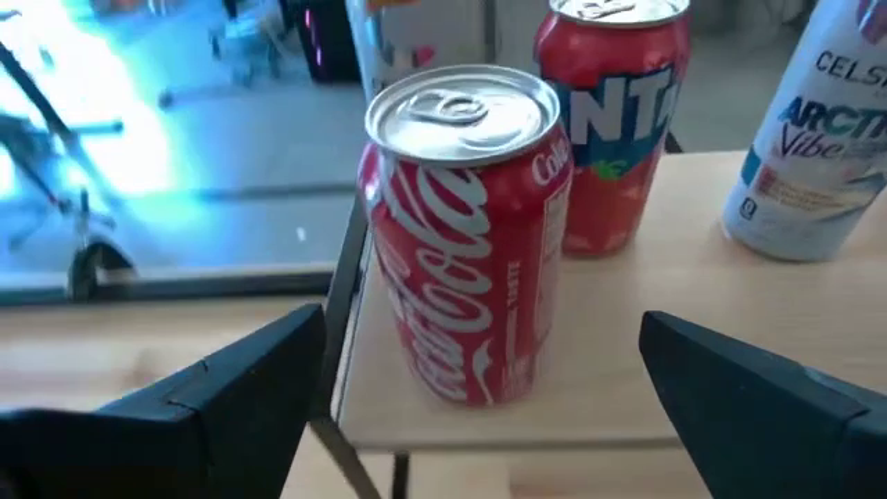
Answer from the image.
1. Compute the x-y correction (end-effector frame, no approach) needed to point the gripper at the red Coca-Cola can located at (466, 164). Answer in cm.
Left: 0.7 cm, up: 3.7 cm.
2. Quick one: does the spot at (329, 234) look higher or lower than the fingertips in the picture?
Higher.
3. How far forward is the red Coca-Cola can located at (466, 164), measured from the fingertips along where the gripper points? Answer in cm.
~1.5 cm.
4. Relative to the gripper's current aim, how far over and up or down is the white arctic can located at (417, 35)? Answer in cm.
Left: 2.4 cm, up: 7.3 cm.
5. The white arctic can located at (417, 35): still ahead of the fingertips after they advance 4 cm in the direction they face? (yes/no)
Yes.
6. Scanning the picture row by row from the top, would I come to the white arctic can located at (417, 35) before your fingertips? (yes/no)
Yes.
